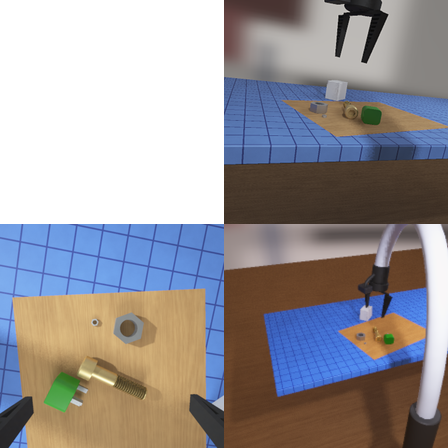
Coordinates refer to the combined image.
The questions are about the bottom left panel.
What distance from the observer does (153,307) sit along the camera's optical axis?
0.795 feet

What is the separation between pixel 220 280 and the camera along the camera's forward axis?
24.3 cm

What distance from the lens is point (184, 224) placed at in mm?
235

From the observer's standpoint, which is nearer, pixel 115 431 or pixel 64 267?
pixel 64 267

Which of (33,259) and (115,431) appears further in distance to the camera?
(115,431)

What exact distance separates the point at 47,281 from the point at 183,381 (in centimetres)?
25.3

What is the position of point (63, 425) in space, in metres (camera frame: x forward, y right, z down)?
(0.251, -0.075, 0.139)

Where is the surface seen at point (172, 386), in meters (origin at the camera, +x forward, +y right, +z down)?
(0.253, 0.094, 0.079)

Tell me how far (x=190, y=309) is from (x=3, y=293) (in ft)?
0.904

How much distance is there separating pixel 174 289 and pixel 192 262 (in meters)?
0.047

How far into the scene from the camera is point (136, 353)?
24.7cm

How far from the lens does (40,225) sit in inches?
8.94

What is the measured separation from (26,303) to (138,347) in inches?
6.97

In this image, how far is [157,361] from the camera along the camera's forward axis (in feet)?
0.818

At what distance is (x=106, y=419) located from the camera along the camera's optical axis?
253 millimetres

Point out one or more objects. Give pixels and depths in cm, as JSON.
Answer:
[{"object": "plug", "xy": [64, 392], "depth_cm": 21.0}, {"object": "bolt", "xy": [110, 378], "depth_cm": 22.3}, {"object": "nut", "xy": [136, 332], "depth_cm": 22.6}]

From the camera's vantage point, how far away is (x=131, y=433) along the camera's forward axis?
0.257 m
